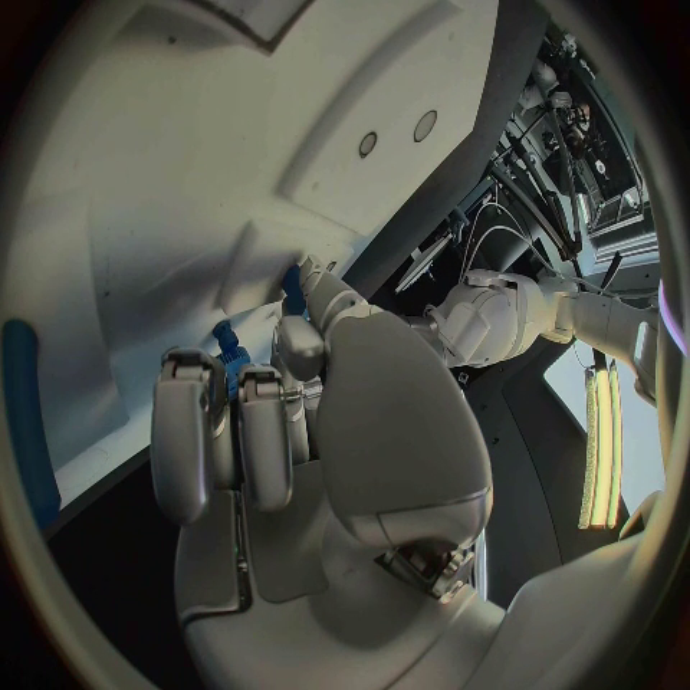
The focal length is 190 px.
the depth at the spot at pixel (242, 186)?
[A] 27 cm
[B] 3 cm
[C] 13 cm
[D] 6 cm

D

the depth at the spot at pixel (499, 433)?
[A] 156 cm
[B] 258 cm
[C] 94 cm

A

the depth at the spot at pixel (442, 173)?
[A] 5 cm
[B] 8 cm
[C] 13 cm
[D] 20 cm

D

the depth at the spot at pixel (401, 150)?
[A] 15 cm
[B] 10 cm

B

the depth at the spot at pixel (263, 170)?
[A] 9 cm
[B] 6 cm

B

the depth at the spot at pixel (342, 197)?
[A] 5 cm
[B] 10 cm

B

